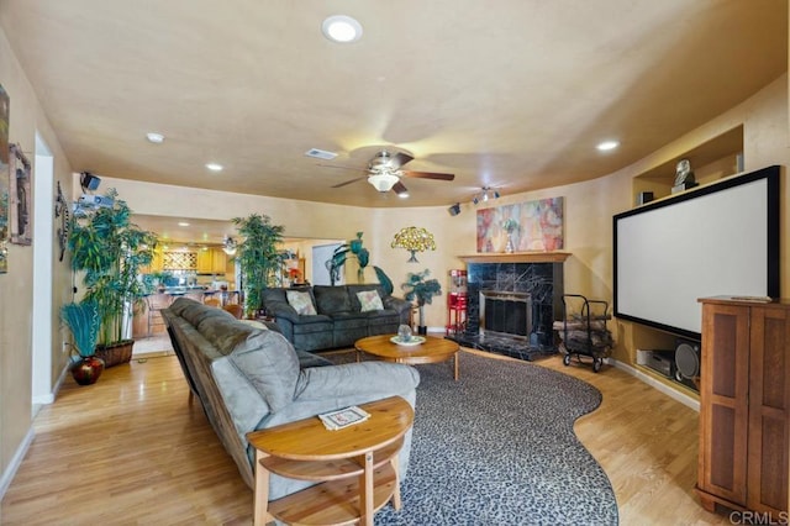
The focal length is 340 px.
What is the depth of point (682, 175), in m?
3.252
